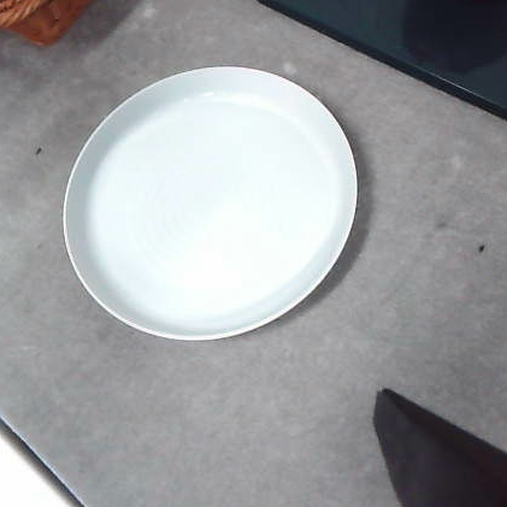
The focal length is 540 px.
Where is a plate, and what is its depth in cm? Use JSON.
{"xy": [211, 201], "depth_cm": 35.2}
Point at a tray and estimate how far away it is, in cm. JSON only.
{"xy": [430, 40], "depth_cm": 34.6}
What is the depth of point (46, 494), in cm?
32.5
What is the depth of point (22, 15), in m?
0.373
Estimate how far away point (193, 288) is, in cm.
33.7
